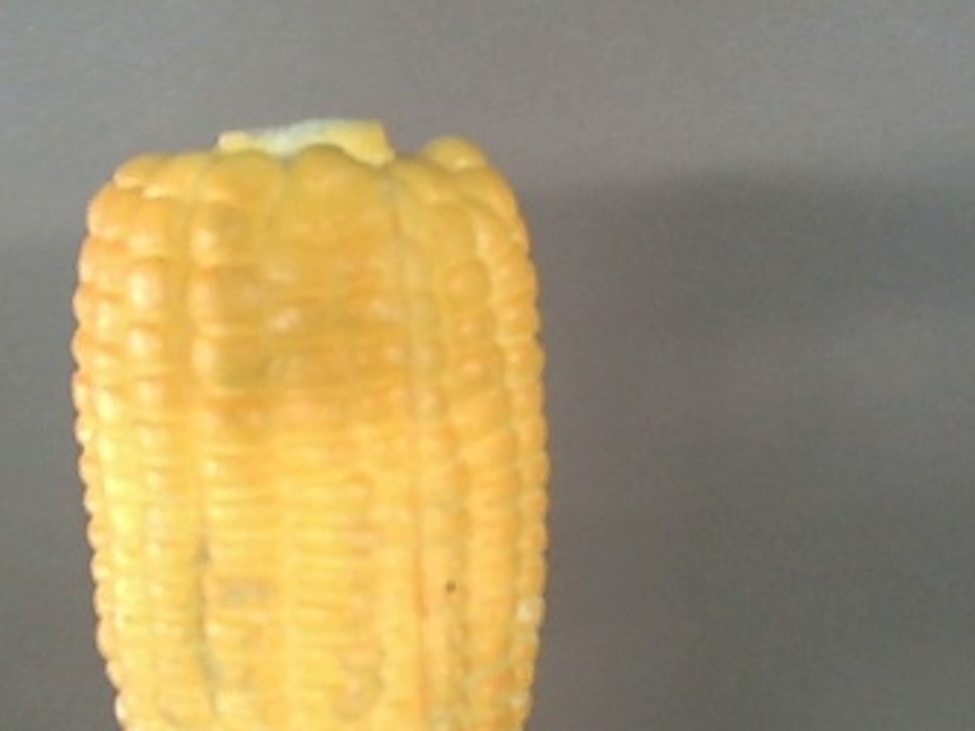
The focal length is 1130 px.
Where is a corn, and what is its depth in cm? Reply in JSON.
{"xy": [311, 422], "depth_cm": 10.4}
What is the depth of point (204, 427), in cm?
10.3
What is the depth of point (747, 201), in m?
0.245
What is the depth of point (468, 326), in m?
0.109
